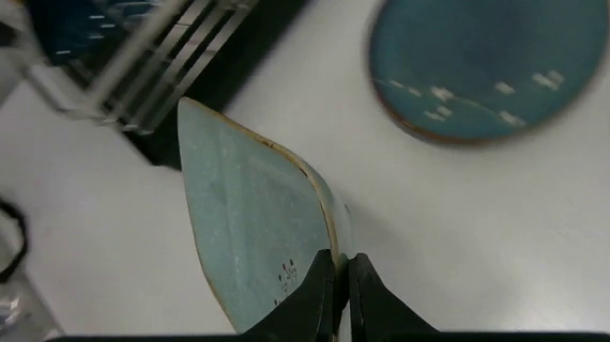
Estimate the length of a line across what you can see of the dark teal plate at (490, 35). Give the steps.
Real size ≈ 20.4 cm
Opposite edges: (370, 40), (607, 40)
Size in pixels = 607 - 370 = 237 px
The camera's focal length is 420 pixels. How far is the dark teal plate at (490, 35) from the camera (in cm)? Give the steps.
Depth = focal length · real size / size in pixels = 420 · 20.4 / 237 = 36.2 cm
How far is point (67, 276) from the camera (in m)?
0.50
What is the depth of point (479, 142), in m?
0.37
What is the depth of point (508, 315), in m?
0.34
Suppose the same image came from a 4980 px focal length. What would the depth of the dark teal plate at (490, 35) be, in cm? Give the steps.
Depth = focal length · real size / size in pixels = 4980 · 20.4 / 237 = 428.7 cm
